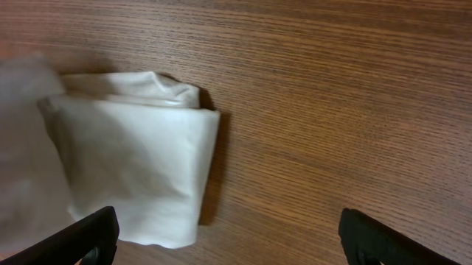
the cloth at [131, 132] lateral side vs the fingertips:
left
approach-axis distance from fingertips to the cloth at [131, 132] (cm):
11.8
